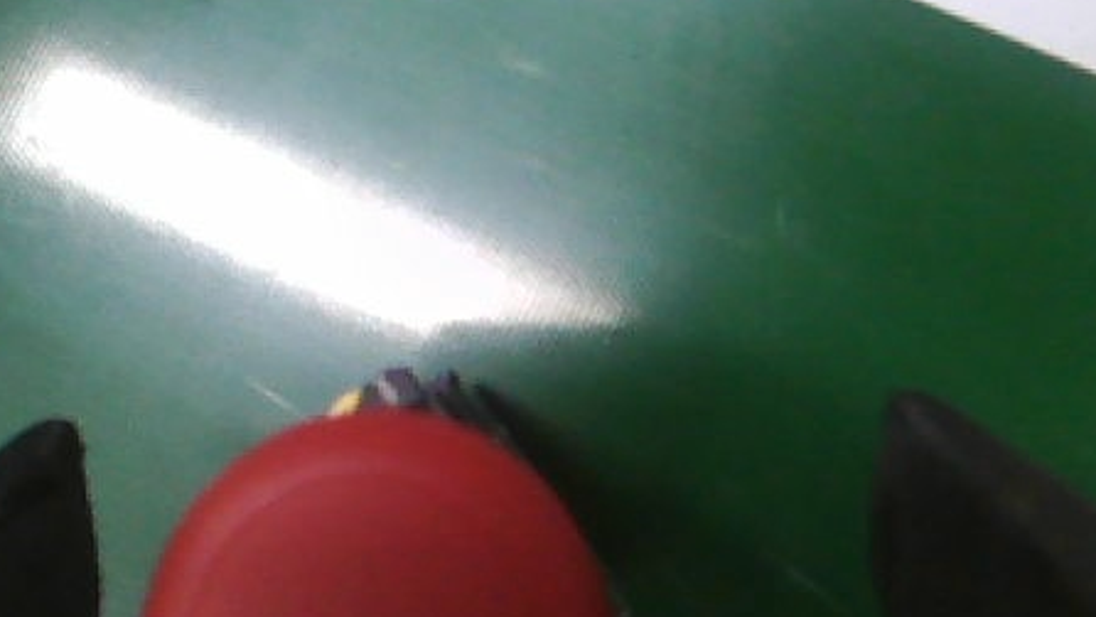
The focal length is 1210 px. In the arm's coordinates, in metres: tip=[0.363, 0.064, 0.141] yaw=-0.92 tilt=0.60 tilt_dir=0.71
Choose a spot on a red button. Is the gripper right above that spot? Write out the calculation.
Red button: at (377, 610)
Going straight down, the gripper lands at: (502, 502)
Offset right in the picture ~ -0.010 m
Offset up in the picture ~ -0.008 m
Picture right, in the arm's axes = (cos(yaw), sin(yaw)) = (cos(-0.92), sin(-0.92)) = (0.606, -0.796)
Picture up, in the arm's axes = (-sin(yaw), cos(yaw)) = (0.796, 0.606)
Move = offset right * picture right + offset up * picture up = -0.010 * (0.606, -0.796) + (-0.008) * (0.796, 0.606) = (-0.012, 0.003) m
Target = tip + move = (0.363, 0.064) + (-0.012, 0.003) = (0.351, 0.067) m
Distance to move = sqrt((-0.012)**2 + 0.003**2) = 0.012 m
Lined up (within 0.02 m)? 0.012 < 0.02, so yes
